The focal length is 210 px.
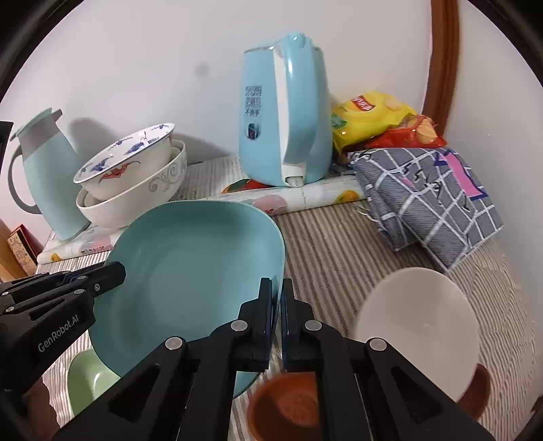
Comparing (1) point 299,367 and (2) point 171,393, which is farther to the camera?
(1) point 299,367

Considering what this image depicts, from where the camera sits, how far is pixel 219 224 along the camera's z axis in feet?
0.553

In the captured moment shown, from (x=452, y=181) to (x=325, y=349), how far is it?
33.2cm

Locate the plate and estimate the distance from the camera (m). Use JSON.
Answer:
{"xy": [190, 271], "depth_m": 0.155}

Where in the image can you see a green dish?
(88,377)

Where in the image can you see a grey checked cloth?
(431, 200)

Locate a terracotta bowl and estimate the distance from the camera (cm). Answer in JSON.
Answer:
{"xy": [285, 407], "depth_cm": 12.0}

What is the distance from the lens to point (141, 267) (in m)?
0.151

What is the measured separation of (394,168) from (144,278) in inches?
12.01

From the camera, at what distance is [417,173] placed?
0.234m

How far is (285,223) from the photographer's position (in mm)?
257

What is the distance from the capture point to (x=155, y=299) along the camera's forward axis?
0.461 ft

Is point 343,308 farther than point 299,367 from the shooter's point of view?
Yes

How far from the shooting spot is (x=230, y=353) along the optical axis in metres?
0.063

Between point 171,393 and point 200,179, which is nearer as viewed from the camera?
point 171,393

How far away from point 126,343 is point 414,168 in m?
0.371

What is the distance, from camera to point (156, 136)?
295 mm

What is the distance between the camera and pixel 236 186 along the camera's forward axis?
0.312m

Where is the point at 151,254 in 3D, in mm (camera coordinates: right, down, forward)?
(-109, 20, 160)

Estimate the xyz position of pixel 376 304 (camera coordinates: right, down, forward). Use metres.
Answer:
(0.072, 0.053, 0.131)

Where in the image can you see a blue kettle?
[285, 112]

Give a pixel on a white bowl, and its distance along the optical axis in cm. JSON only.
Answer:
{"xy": [414, 329], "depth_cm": 14.2}

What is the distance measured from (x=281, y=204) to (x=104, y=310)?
21.6cm
